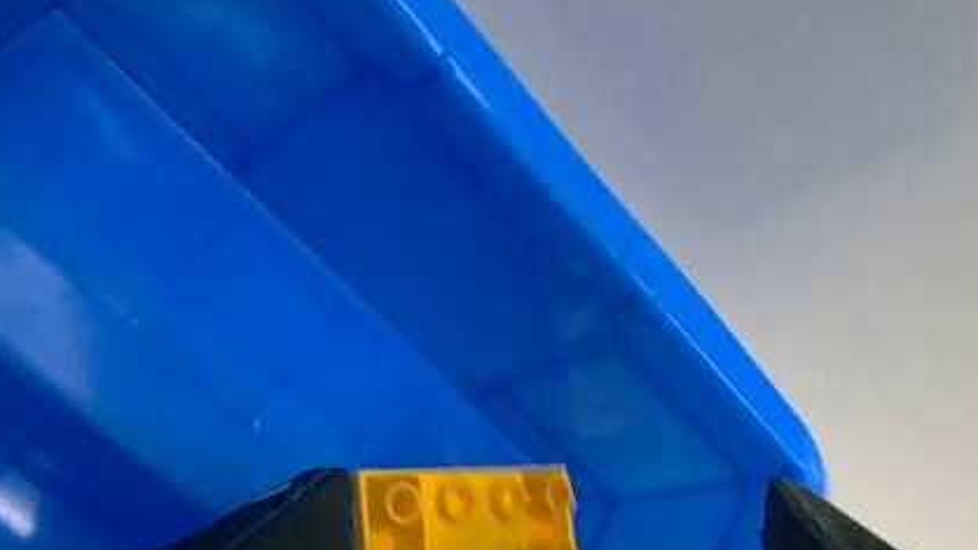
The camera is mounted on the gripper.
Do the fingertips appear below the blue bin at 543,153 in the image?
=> Yes
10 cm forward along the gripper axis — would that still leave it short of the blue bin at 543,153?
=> No
